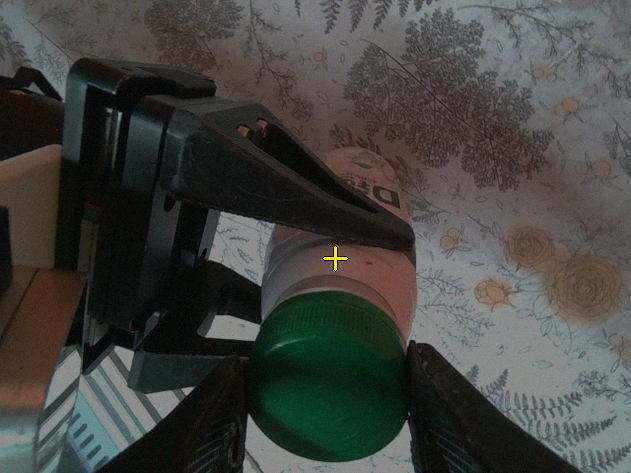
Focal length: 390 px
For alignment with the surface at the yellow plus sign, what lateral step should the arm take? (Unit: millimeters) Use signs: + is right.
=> 3
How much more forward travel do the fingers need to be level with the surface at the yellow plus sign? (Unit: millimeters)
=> 25
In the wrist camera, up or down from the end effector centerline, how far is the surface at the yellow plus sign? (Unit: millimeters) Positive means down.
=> -17
